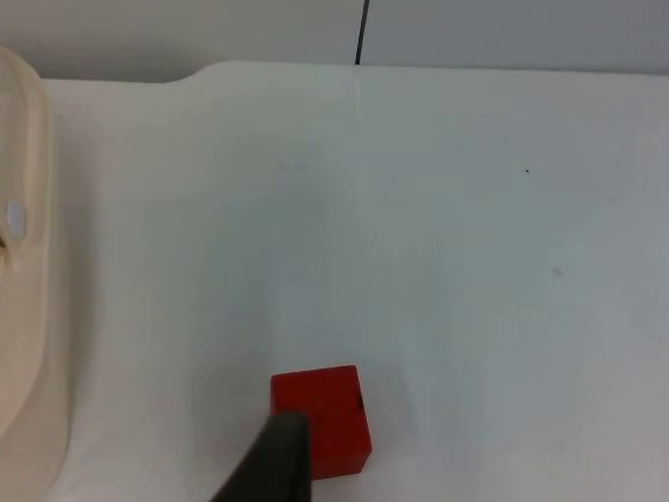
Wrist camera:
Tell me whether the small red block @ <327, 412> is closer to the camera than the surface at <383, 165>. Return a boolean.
true
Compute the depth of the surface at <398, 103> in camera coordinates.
0.593 m or so.
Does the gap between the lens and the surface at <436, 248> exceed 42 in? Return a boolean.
false
